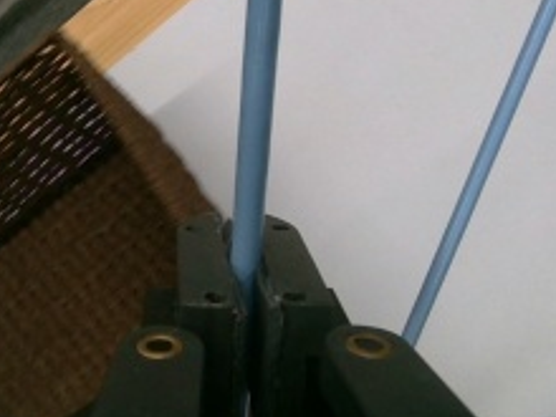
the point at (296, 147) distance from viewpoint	37.6 cm
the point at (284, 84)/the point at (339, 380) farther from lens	the point at (284, 84)
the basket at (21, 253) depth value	39.4 cm
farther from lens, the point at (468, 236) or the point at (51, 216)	the point at (51, 216)
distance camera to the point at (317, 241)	35.4 cm
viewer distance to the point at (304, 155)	37.3 cm
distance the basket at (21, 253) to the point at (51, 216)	3.8 cm
